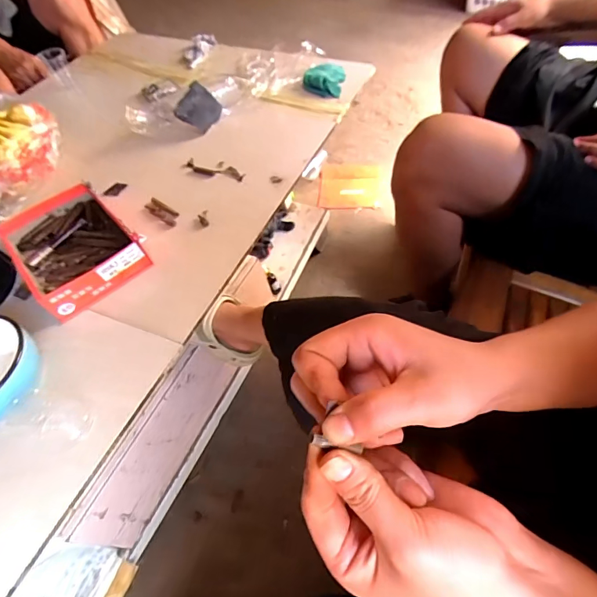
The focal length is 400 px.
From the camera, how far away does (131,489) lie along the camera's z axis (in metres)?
0.707

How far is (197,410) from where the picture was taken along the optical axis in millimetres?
853

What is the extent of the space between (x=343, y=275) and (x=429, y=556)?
38.01 inches

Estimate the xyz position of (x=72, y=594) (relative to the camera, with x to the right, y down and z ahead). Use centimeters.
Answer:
(-35.6, 47.7, 72.4)

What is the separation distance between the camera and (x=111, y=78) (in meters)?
1.078

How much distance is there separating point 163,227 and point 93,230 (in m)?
0.106

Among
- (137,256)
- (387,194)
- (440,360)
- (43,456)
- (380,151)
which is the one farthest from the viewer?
(380,151)

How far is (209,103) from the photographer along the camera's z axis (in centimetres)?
83.1

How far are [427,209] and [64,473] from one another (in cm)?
60.9

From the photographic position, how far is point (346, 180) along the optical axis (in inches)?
51.88

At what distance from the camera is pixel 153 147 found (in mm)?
843

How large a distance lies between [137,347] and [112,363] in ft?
0.117

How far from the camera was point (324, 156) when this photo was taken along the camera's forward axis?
138.4 centimetres

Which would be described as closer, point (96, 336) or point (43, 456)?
point (43, 456)

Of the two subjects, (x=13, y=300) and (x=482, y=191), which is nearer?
(x=482, y=191)

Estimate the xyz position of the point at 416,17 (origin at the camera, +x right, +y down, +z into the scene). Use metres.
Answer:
(0.564, -1.331, 1.762)

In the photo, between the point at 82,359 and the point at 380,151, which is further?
the point at 380,151

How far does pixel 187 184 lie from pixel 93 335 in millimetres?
310

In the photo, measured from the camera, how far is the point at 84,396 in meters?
0.558

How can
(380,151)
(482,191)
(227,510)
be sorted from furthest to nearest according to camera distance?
(380,151)
(227,510)
(482,191)

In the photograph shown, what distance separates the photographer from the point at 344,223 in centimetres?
121.9

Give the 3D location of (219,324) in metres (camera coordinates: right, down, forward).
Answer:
(-0.127, 0.042, 0.695)

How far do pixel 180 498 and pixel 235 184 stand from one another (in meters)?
0.649
